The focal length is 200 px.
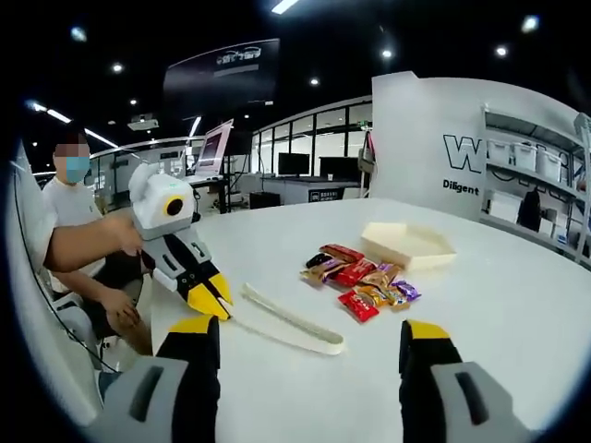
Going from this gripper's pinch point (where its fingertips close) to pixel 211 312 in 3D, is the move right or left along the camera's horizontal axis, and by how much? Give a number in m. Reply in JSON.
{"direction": "left", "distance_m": 0.109}

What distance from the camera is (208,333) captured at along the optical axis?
0.078 metres

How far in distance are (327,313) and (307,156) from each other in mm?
3058

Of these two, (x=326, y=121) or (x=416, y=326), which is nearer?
(x=416, y=326)

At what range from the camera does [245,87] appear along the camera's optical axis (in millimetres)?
592

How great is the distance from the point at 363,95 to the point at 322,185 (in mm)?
2292

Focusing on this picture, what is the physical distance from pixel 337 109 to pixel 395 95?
167.2cm

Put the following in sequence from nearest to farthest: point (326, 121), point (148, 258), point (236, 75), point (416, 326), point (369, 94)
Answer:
1. point (416, 326)
2. point (148, 258)
3. point (236, 75)
4. point (369, 94)
5. point (326, 121)

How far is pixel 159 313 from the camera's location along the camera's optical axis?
0.555 feet

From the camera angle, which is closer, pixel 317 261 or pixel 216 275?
pixel 216 275

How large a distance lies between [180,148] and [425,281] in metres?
5.717

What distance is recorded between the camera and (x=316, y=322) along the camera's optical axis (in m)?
0.190

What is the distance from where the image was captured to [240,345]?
0.152 meters

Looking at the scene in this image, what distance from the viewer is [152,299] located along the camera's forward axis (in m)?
0.189

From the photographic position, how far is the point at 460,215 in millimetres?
1961

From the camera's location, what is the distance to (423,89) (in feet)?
5.908

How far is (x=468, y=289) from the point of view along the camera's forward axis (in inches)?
8.88

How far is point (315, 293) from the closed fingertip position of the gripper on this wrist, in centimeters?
11.7

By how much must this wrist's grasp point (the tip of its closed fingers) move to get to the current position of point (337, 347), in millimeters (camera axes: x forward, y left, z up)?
(30, -17, -52)

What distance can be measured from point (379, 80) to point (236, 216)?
3.097 metres

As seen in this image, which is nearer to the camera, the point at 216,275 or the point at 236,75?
the point at 216,275

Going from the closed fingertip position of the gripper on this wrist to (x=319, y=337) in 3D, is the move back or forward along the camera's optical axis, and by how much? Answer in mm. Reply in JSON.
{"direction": "forward", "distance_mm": 42}

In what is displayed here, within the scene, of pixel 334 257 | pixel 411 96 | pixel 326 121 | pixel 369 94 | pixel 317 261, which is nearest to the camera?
pixel 317 261

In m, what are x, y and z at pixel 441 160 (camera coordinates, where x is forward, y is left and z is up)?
(1.988, -1.788, 0.962)

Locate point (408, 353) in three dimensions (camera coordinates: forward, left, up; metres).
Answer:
(0.075, -0.052, -0.062)

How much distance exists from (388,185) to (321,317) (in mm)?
2795

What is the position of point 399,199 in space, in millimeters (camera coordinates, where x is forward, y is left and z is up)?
(2559, -1338, 475)
